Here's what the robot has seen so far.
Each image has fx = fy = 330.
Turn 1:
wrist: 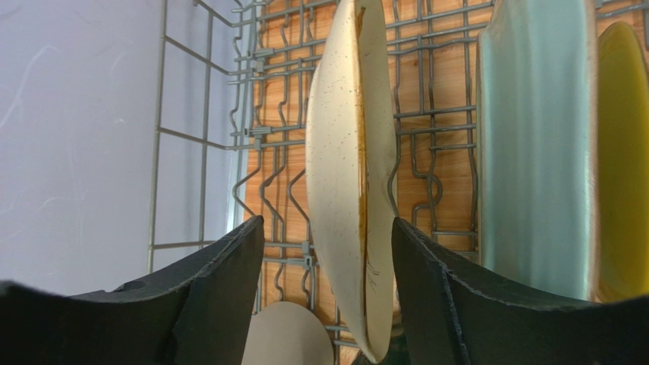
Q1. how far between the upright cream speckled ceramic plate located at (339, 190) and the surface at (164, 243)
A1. 264 mm

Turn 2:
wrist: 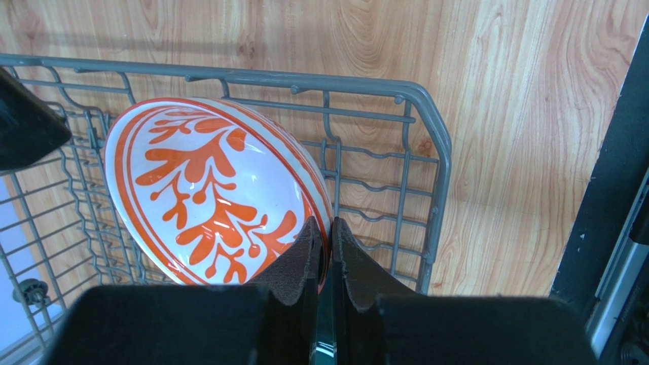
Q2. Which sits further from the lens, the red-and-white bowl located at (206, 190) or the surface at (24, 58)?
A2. the surface at (24, 58)

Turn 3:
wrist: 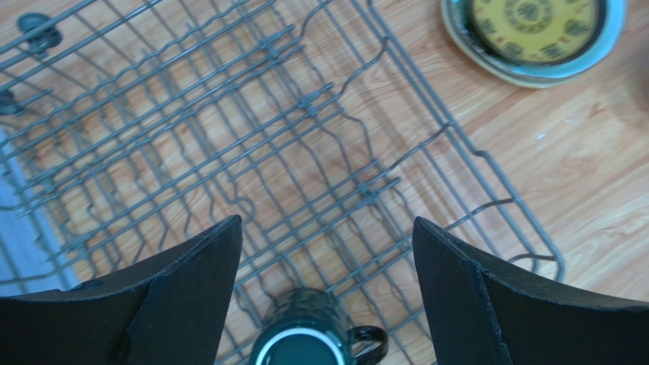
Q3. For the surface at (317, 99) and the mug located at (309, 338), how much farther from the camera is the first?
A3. 130 mm

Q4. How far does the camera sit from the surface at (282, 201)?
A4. 364 mm

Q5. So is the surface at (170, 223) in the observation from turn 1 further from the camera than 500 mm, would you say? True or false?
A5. false

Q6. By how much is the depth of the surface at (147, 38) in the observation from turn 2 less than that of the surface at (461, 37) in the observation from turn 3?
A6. 50 mm

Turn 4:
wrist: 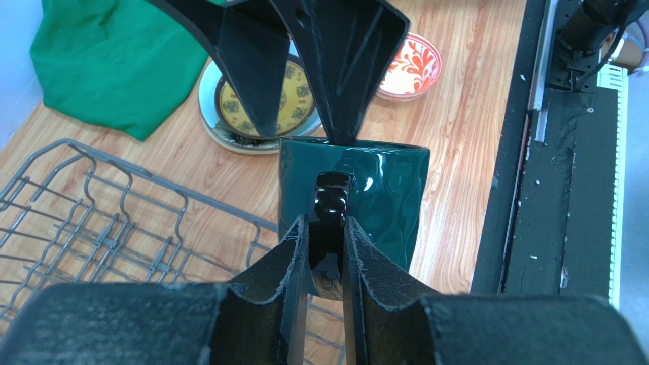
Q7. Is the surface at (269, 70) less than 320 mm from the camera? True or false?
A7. true

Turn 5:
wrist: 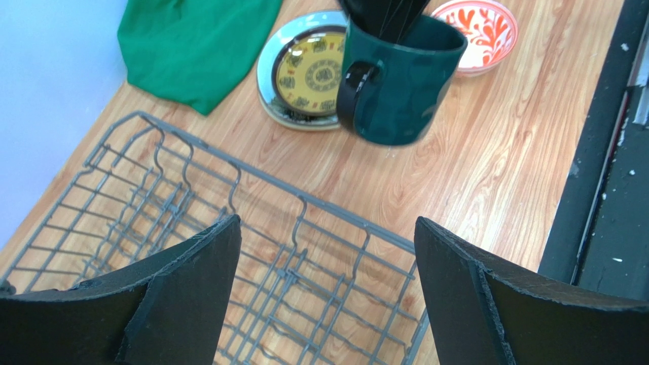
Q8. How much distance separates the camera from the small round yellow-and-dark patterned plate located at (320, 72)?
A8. 480 mm

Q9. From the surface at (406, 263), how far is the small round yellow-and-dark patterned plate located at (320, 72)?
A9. 292 mm

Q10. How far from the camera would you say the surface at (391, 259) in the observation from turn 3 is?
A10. 355 mm

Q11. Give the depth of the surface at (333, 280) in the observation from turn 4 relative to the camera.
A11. 143 mm

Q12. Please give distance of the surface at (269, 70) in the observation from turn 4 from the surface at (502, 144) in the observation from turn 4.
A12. 384 mm

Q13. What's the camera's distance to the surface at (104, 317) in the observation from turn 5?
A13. 58 mm

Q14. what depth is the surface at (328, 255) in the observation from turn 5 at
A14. 416 mm

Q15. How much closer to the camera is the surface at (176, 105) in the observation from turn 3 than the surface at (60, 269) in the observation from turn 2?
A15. 137 mm

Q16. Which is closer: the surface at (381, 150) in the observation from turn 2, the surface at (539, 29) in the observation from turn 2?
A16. the surface at (539, 29) in the observation from turn 2

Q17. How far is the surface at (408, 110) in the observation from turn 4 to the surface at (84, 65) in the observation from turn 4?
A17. 493 mm

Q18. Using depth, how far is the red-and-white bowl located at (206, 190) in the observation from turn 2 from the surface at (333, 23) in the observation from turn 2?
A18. 161 mm

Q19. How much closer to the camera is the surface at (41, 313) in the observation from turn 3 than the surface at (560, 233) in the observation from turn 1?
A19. 39 mm

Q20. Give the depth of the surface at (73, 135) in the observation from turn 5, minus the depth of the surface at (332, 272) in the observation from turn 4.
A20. 407 mm

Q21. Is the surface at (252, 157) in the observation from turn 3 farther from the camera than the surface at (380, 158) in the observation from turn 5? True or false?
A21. false

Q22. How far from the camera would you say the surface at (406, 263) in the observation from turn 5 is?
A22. 395 mm

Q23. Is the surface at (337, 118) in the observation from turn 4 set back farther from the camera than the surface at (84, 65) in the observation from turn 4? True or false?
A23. false

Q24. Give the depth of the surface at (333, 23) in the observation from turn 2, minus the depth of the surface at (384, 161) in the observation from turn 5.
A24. -191 mm

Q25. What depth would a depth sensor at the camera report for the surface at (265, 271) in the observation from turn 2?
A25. 86 mm

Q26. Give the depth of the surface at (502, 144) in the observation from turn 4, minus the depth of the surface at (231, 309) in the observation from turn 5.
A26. 66 mm

